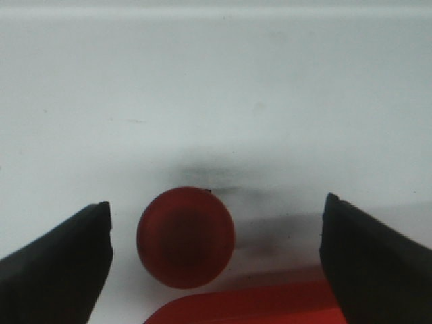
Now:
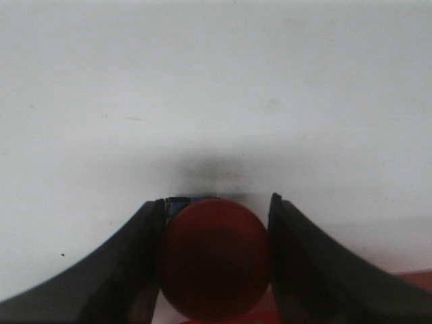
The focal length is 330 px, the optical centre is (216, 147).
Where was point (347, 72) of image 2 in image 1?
[325, 79]
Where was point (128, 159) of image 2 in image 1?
[130, 158]
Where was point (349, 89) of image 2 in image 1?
[327, 94]
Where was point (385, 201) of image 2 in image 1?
[359, 193]
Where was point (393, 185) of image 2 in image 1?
[366, 178]
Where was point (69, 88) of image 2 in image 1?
[77, 96]
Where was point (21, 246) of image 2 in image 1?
[36, 235]
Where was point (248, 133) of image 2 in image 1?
[236, 133]
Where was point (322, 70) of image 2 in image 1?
[303, 77]
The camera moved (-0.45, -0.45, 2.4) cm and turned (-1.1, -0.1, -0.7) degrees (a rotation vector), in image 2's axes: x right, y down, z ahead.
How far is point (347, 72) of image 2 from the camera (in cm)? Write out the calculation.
Match in image 1: (325, 79)
Lens distortion: small
Without the rotation = (325, 79) rotated by (1.1, 0.1, 0.7) degrees = (327, 74)
Parallax in x = 327 - 347 = -20 px
Pixels from centre = 327 - 216 = 111 px
Depth = (focal length * move right - pixels from centre * move ahead) / parallax = (330 * (-0.45) - 111 * 2.4) / (-20) = (-148.5 - 266.4) / (-20) = -414.9 / (-20) = 20.7 cm
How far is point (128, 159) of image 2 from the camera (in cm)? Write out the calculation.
Match in image 1: (130, 158)
Lens distortion: small
Without the rotation = (130, 158) rotated by (1.1, 0.1, 0.7) degrees = (131, 151)
Parallax in y = 151 - 159 = -8 px, too small to triangulate
Estimated depth ≈ 18.7 cm
